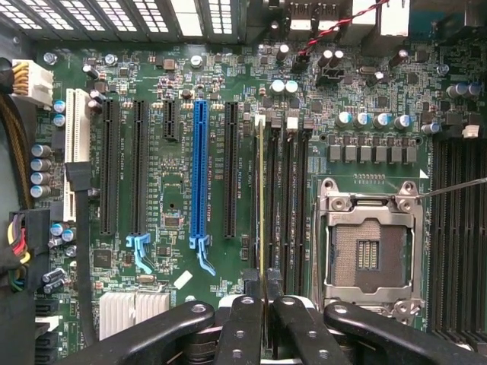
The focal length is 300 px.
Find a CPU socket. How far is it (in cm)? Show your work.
Position in the image: (370, 232)
Edges: (325, 251), (422, 250)
Size in pixels = √((422 - 325)² + (251 - 250)²) = 97 px
Actual size ≈ 6.8 cm
Depth = focal length × actual size / size in pixels = 300 × 6.8 / 97 = 21.0 cm
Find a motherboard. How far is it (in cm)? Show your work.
Position in the image: (239, 159)
Edges: (36, 199), (415, 198)
Size in pixels = √((415 - 36)² + (199 - 198)²) = 379 px
Actual size ≈ 26.0 cm
Depth = focal length × actual size / size in pixels = 300 × 26.0 / 379 = 20.6 cm
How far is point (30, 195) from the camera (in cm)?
20.1
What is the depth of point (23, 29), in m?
0.191
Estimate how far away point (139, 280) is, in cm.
20.4
